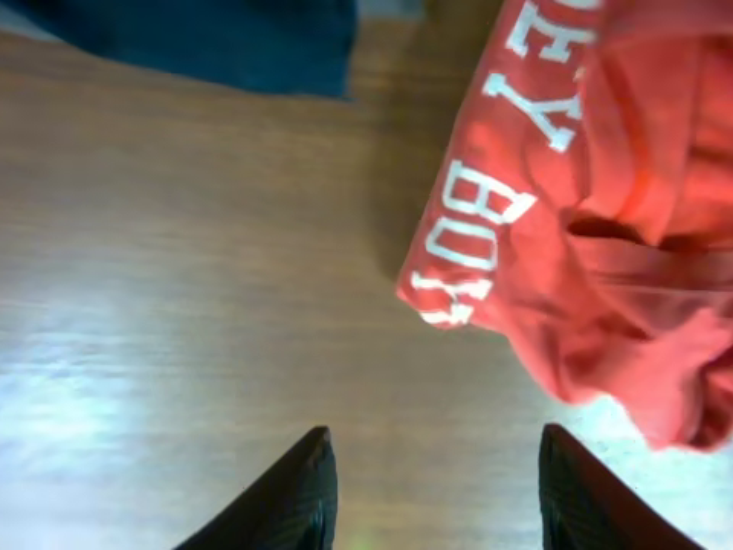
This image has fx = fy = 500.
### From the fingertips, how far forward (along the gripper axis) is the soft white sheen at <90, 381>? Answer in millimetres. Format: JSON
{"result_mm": 136}

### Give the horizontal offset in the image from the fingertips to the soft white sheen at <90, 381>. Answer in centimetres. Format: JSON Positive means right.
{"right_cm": -18.4}

